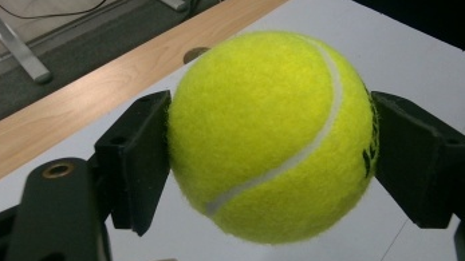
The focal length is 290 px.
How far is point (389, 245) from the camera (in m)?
0.245
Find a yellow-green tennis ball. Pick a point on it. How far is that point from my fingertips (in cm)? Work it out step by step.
Where the fingertips would meet: at (263, 124), depth ≈ 10.8 cm
Yellow-green tennis ball: at (272, 137), depth ≈ 7.9 cm
Forward = object depth - fingertip depth = 7.9 - 10.8 = -2.9 cm
Right of the fingertips ≈ 0.1 cm
Down from the fingertips ≈ 0.5 cm
Total distance = √(forward² + right² + down²) = √((-2.9)² + 0.1² + 0.5²) = 2.9 cm
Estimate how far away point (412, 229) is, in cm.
25.3
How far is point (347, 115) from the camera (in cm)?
8.3
